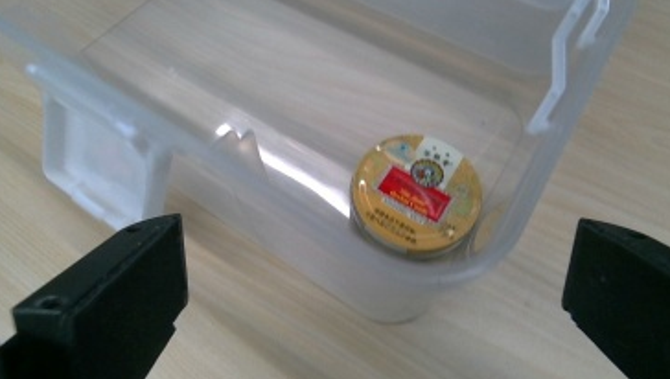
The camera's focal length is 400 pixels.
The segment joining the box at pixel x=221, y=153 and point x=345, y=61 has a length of 11.3 cm.
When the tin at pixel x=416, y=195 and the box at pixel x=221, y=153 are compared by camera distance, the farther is the box.
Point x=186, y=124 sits 27.1 cm from the camera.
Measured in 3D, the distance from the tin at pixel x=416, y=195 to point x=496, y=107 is 10.9 cm.
